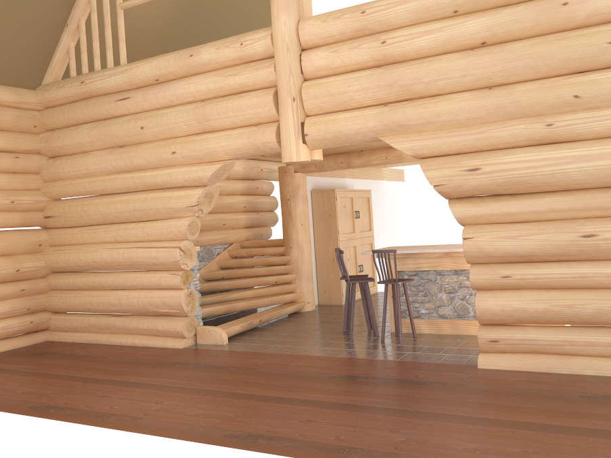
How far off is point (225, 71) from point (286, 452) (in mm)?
5713

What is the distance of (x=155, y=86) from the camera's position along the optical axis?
9.38 meters

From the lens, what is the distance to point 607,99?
614 centimetres

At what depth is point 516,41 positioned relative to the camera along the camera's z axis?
6.66 metres

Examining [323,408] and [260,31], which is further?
[260,31]

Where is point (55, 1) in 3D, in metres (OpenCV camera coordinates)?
(-4.08, -3.71, 9.93)

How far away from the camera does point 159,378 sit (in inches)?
294

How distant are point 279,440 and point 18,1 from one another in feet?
26.6

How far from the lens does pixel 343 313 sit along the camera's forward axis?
11390mm

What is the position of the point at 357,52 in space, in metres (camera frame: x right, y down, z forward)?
(0.66, -2.23, 7.58)

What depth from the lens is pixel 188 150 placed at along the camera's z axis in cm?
896

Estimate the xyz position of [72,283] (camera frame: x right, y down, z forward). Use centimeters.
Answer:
(-397, 93, 1039)

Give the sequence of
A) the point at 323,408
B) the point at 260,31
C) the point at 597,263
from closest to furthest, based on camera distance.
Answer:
1. the point at 323,408
2. the point at 597,263
3. the point at 260,31

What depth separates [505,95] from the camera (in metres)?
6.64

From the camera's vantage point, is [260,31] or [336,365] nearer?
[336,365]

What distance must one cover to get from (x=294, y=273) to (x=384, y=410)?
6.50 meters

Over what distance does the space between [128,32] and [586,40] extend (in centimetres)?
830

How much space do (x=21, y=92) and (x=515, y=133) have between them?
8211 mm

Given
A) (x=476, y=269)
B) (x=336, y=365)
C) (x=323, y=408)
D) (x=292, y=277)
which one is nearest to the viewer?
(x=323, y=408)

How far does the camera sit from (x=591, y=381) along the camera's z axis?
6030 millimetres

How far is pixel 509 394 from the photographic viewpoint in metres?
5.81

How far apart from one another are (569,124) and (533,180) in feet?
2.23

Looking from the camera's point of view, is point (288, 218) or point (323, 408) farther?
point (288, 218)
